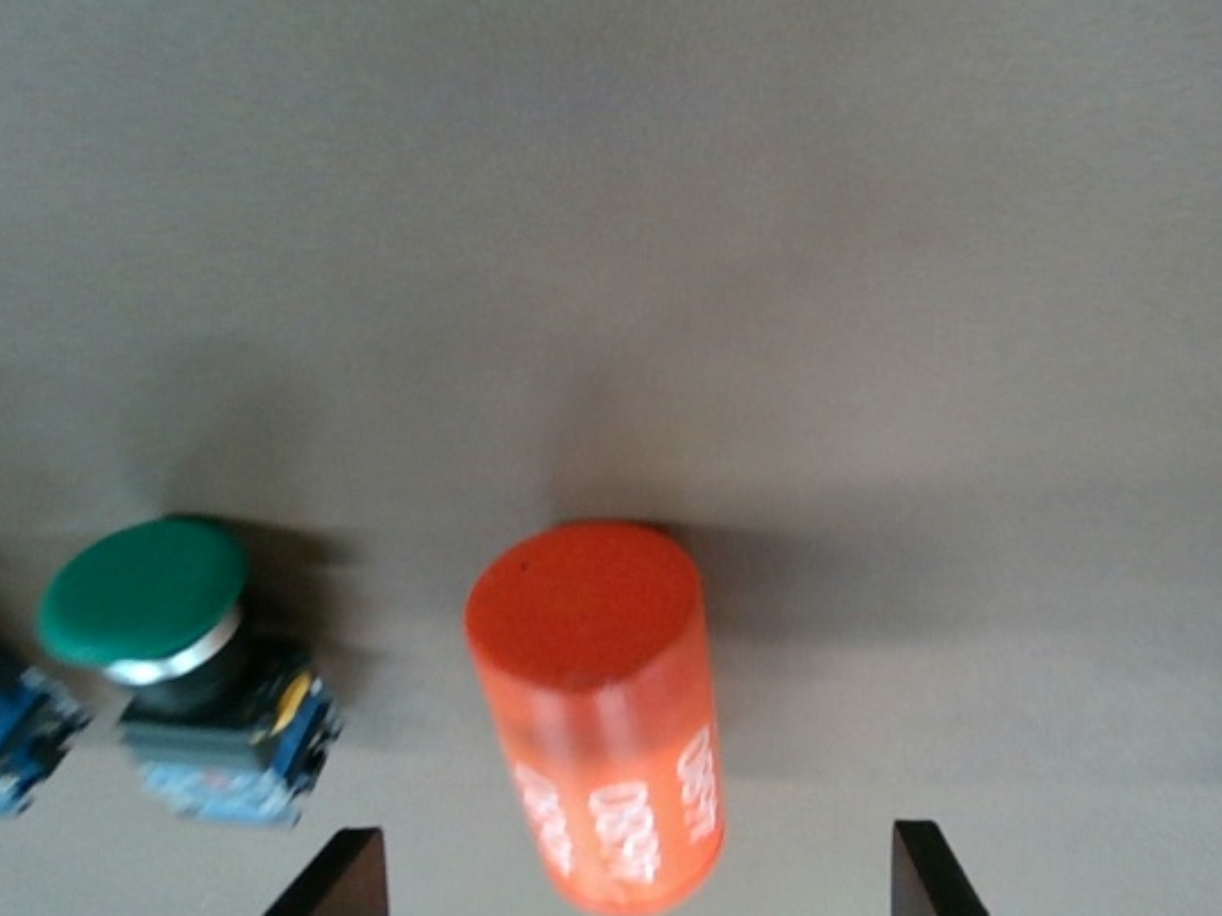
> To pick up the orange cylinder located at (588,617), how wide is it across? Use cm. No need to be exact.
That'd be about 4 cm.
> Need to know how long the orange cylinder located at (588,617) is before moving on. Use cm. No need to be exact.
It's 9 cm long.
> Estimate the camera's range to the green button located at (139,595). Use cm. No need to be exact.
About 18 cm from the camera.
